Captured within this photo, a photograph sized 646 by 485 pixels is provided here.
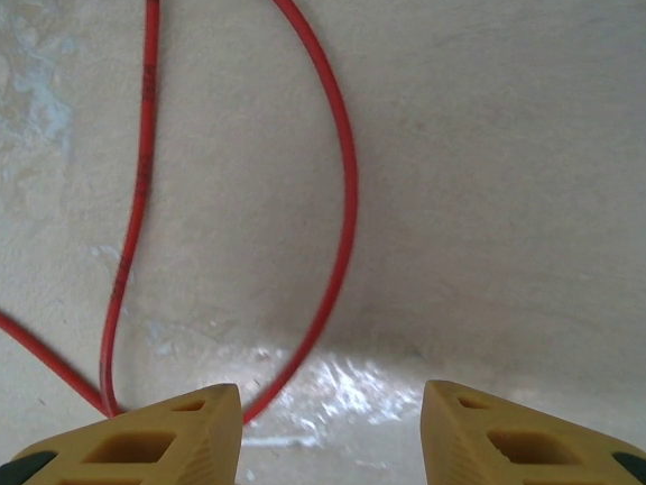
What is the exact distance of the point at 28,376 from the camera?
0.136 m

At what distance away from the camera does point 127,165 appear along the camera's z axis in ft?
0.377

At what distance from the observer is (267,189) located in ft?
0.355

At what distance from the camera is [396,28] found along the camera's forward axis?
95 millimetres

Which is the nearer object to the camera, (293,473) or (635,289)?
(635,289)

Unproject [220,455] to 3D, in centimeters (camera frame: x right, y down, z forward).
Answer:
(-1.9, 3.9, 8.1)

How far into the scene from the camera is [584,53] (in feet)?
0.291

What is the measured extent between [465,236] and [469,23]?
4.6cm

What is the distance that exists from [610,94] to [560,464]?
0.072 metres

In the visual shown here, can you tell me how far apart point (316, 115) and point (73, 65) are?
6.5 cm

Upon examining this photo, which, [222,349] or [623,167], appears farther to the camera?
[222,349]

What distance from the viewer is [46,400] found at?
136 mm

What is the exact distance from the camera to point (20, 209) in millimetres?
124

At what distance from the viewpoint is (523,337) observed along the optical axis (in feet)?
0.336

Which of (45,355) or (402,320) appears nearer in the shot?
(402,320)

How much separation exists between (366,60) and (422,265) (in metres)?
0.048

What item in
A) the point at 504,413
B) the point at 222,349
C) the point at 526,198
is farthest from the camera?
the point at 222,349

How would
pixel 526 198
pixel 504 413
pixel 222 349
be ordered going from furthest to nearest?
pixel 222 349
pixel 526 198
pixel 504 413

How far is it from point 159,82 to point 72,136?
29 mm

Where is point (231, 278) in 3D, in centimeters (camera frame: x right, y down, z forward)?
(-2.4, 0.9, 11.5)

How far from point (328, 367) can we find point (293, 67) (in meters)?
0.074

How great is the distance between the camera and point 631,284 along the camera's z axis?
0.095 m

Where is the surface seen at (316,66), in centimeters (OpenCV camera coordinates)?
(-0.1, -3.9, 9.9)
